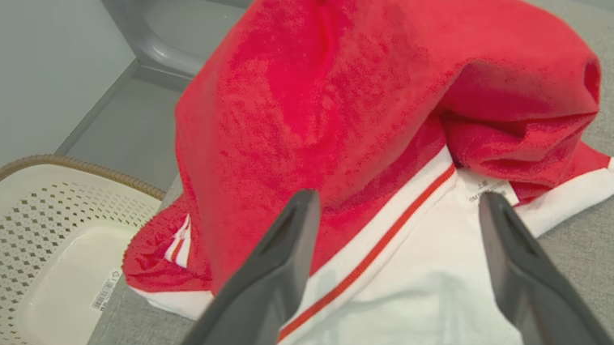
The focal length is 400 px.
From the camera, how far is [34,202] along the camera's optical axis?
0.60 metres

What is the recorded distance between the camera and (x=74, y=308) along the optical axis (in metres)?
0.63

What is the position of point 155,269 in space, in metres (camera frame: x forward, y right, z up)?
(0.221, -0.077, -0.050)

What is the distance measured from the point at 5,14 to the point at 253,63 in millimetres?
474

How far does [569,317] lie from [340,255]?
0.314 ft

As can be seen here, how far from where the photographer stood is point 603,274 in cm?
19.0

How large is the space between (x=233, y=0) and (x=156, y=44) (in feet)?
0.73

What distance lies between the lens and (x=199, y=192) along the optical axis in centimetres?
20.5

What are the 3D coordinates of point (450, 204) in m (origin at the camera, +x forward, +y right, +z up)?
(0.169, 0.064, -0.014)

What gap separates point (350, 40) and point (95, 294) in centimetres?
62.2

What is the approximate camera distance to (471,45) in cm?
12.3

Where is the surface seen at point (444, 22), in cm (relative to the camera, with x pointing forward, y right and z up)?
(13.2, 4.8, 5.3)

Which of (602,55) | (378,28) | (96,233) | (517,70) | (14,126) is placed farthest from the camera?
(96,233)

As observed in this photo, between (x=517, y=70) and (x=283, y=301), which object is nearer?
(x=283, y=301)

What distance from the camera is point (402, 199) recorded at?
0.538 feet

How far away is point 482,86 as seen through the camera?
0.437ft

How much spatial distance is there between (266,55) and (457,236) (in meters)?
0.12

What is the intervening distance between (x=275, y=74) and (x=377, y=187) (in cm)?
7.3

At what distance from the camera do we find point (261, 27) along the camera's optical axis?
190mm

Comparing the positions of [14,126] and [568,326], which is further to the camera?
[14,126]

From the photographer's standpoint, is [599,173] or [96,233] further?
[96,233]

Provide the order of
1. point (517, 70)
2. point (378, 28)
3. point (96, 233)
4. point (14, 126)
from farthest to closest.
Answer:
point (96, 233) > point (14, 126) > point (378, 28) > point (517, 70)

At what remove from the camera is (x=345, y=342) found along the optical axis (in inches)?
6.85
